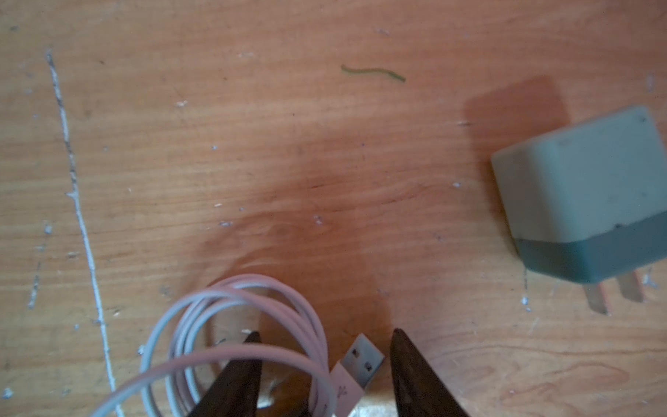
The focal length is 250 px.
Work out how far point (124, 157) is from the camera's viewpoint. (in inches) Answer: Looks like 3.8 in.
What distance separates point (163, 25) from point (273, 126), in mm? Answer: Roughly 60 mm in a straight line.
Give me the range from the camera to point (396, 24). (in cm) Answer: It's roughly 10.0 cm from the lens.
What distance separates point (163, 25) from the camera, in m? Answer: That's 0.098 m.
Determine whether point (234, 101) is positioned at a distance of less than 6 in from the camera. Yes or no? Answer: yes
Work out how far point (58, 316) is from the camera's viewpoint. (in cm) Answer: I'd estimate 9.7 cm.
